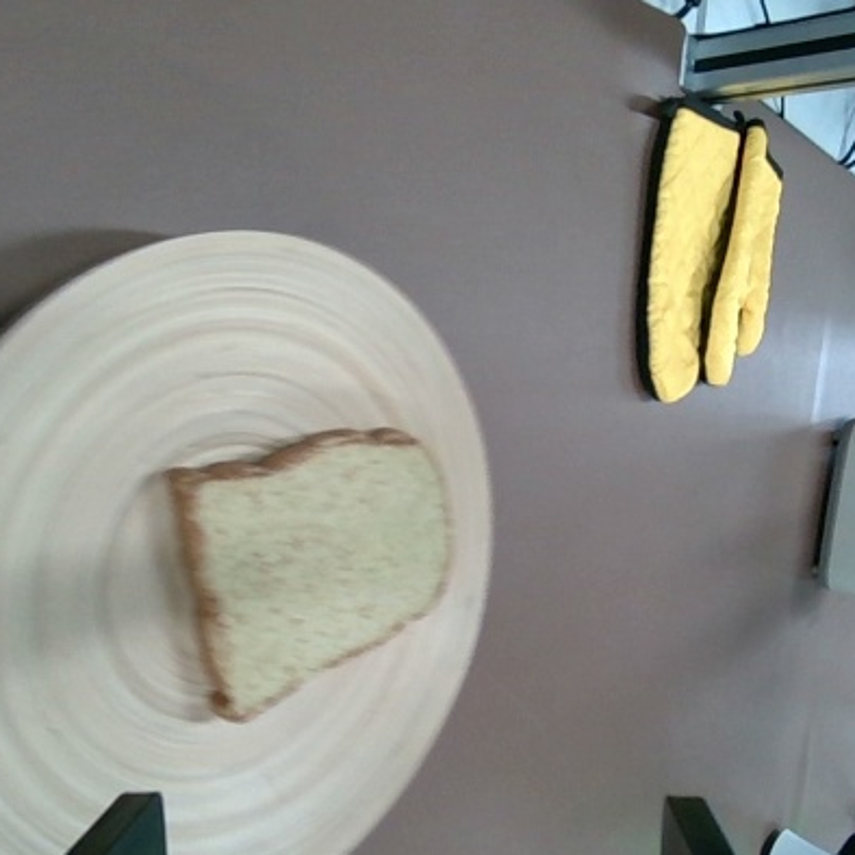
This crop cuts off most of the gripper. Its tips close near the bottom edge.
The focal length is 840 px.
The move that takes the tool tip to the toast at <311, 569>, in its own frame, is 0.065 m to the left, 0.021 m up and 0.244 m forward.
